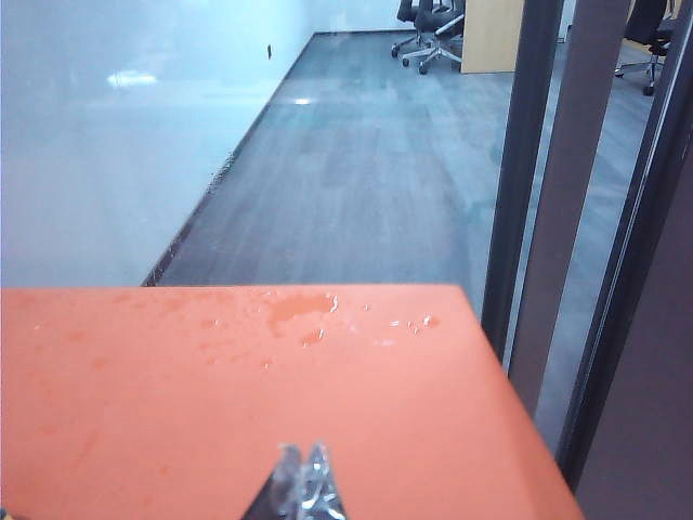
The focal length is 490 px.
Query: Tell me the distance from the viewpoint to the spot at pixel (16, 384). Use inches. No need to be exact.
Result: 16 in.
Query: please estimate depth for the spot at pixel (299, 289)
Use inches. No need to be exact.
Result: Close to 20 in.
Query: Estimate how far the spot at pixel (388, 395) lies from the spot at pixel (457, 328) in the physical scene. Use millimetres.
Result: It comes to 104 mm.
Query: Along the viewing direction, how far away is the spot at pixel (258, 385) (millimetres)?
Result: Approximately 400 mm.
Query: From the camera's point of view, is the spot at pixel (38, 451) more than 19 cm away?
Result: yes
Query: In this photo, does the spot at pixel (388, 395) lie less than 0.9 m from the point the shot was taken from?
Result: yes
